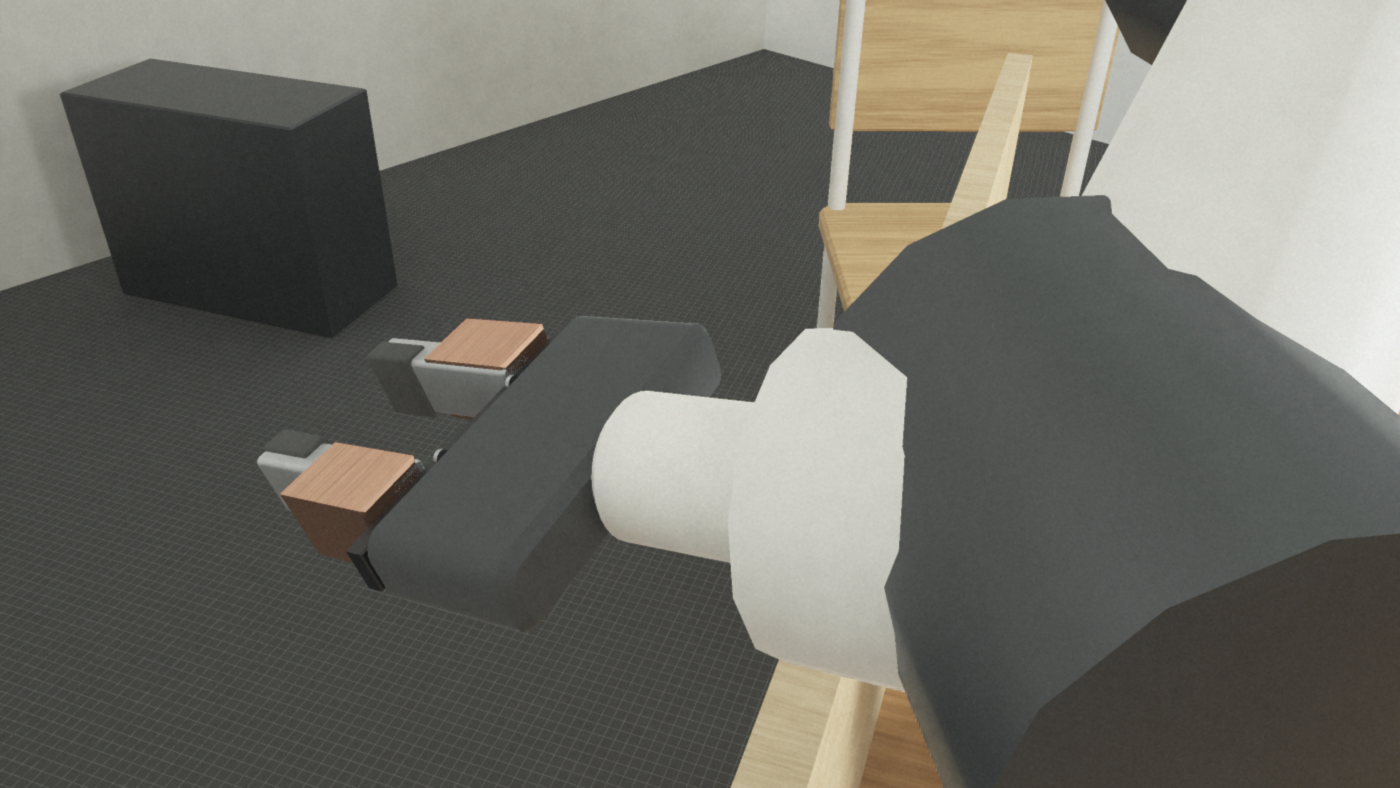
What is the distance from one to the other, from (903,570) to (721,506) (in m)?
0.06

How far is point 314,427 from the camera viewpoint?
2.01 meters

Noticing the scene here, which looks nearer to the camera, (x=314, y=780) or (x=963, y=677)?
(x=963, y=677)

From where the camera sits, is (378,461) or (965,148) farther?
(965,148)

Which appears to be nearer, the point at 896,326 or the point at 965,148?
the point at 896,326

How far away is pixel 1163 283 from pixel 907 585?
0.250 feet

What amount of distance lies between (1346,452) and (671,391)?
17.4 cm

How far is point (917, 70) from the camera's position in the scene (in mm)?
1634

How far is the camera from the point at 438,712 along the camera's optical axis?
1467 mm

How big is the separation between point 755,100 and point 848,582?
11.486ft

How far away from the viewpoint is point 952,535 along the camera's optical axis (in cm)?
18.7

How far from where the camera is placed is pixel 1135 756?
167 mm

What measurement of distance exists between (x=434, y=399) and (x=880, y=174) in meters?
2.84

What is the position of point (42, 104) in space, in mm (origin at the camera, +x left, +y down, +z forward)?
(1419, -625, 2333)

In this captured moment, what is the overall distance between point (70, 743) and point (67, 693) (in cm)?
9.3

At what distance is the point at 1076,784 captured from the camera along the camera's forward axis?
169 millimetres

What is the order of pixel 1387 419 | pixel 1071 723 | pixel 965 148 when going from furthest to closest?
pixel 965 148
pixel 1387 419
pixel 1071 723

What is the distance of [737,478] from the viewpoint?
0.739ft

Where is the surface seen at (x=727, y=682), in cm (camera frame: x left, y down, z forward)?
(-3.9, 40.5, 151.9)

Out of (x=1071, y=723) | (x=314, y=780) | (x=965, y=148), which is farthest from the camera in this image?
(x=965, y=148)

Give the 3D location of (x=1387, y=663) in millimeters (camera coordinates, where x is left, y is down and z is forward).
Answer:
(-104, 41, 164)

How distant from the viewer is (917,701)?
0.20 meters

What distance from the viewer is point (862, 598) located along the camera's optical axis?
213 millimetres
